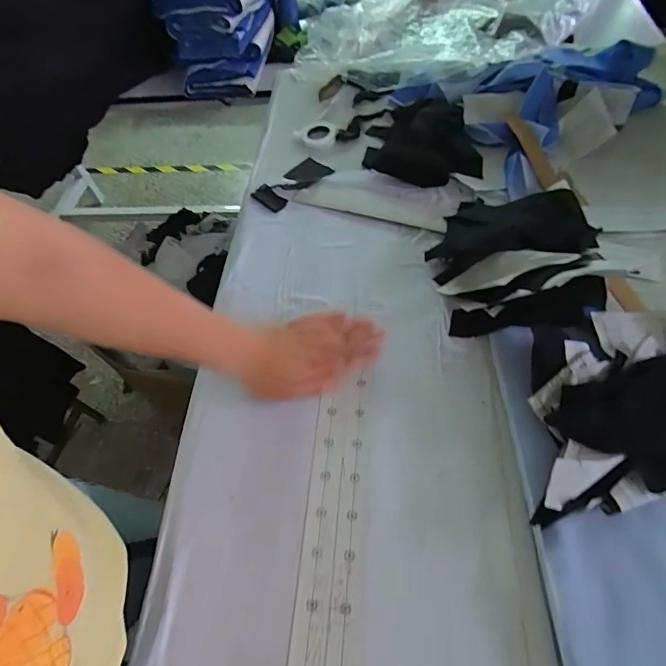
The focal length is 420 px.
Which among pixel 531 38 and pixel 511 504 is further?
pixel 531 38

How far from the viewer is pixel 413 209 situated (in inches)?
23.56

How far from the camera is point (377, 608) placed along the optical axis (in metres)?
0.354

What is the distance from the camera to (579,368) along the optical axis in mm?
397

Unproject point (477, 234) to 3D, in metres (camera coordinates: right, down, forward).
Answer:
(0.177, -0.121, 0.511)

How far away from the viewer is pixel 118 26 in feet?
3.048

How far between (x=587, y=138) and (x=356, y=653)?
72.5 cm

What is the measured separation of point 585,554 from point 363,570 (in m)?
0.184

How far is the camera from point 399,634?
13.40 inches

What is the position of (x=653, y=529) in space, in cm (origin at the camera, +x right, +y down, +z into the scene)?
(25.9, 15.9, 33.7)

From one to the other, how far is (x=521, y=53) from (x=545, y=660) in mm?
898

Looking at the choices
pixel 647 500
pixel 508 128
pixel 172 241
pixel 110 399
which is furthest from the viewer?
pixel 110 399

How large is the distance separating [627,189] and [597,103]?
0.145 meters

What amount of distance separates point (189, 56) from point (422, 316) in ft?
2.841

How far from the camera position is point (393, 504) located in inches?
15.60

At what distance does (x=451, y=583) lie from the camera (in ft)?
1.154

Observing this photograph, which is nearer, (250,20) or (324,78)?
(324,78)

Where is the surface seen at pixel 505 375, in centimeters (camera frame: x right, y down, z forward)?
(18.2, 4.5, 44.1)

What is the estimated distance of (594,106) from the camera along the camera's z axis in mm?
629

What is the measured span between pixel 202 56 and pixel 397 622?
1.103m

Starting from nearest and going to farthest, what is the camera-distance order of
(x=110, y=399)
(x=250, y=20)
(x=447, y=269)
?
(x=447, y=269) < (x=250, y=20) < (x=110, y=399)

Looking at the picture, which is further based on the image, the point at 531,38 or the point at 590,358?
the point at 531,38

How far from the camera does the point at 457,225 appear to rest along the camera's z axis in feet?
1.805
